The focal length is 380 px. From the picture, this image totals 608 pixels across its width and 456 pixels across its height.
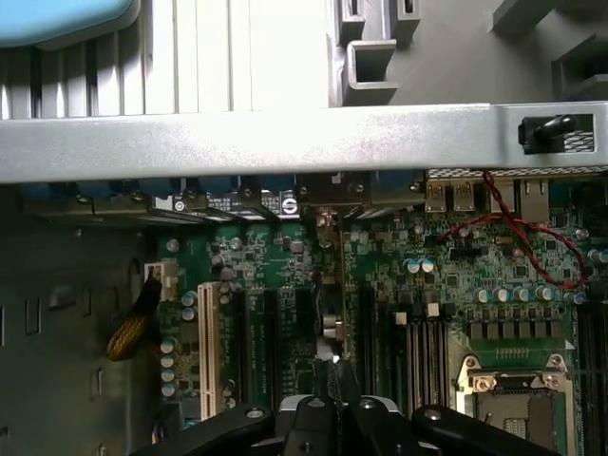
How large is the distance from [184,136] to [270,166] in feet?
0.077

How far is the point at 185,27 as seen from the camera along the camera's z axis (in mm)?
264

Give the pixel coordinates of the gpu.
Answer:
(329, 285)

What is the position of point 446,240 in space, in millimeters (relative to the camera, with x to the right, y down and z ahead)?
(94, 6, 244)

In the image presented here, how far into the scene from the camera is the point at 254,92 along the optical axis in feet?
0.856

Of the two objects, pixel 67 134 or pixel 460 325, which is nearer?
pixel 67 134

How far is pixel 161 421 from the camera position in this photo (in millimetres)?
223

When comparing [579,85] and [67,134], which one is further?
[579,85]

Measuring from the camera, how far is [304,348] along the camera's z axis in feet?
0.808

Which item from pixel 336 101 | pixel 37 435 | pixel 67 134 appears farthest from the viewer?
pixel 336 101

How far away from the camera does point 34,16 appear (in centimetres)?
23.6

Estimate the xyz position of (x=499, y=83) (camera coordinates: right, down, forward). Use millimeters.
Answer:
(139, -106, 262)

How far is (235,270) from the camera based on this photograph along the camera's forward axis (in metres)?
0.247

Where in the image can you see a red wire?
(531,238)

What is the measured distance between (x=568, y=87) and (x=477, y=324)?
172mm

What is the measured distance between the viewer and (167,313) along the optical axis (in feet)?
0.808

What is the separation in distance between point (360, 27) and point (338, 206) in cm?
16.4

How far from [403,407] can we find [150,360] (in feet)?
0.548

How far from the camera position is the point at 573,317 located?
24.4 centimetres
